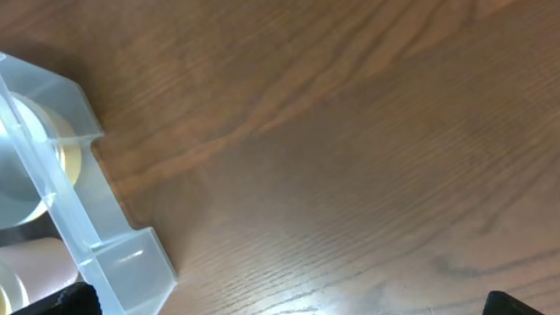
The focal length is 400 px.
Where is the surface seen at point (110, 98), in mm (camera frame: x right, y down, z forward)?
(-166, -58, 393)

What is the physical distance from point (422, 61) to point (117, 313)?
0.320m

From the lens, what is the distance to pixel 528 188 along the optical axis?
13.98 inches

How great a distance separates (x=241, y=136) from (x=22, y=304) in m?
0.228

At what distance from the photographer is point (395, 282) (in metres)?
0.373

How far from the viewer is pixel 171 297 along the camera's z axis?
0.399m

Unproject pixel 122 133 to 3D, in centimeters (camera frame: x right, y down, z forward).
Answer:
(-15.5, -2.3, 39.4)

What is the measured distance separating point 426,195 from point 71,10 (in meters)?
0.384

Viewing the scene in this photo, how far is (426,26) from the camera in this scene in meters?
0.357

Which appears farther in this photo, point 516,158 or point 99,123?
point 99,123

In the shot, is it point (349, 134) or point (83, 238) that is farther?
point (349, 134)

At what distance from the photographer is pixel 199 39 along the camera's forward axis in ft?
1.247

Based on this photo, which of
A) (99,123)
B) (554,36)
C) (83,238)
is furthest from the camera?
(99,123)

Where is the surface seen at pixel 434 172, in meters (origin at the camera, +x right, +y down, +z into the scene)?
(0.143, 0.014, 0.364)

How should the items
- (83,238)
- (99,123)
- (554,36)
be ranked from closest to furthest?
(83,238)
(554,36)
(99,123)

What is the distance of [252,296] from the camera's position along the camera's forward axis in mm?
390

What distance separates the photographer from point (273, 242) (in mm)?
384

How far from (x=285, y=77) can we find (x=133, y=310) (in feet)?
0.779

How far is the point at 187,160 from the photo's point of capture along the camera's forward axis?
389 mm

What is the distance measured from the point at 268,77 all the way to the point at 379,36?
108 mm

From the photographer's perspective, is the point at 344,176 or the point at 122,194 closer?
the point at 344,176

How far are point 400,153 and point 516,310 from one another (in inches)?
11.62

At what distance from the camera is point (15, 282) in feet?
1.013
